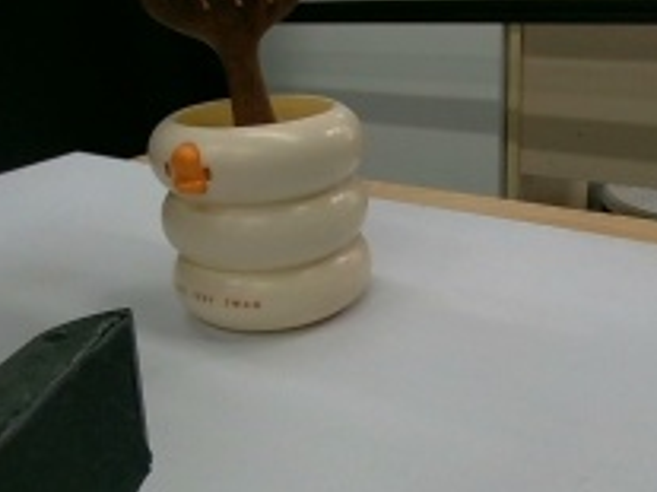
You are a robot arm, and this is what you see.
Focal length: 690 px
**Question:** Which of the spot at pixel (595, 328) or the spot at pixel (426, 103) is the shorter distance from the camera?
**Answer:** the spot at pixel (595, 328)

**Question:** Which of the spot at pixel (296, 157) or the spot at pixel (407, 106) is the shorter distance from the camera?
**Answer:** the spot at pixel (296, 157)

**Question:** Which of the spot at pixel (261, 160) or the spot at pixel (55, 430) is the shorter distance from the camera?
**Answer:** the spot at pixel (55, 430)

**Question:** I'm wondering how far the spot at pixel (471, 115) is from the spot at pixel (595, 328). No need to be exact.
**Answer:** 51 inches

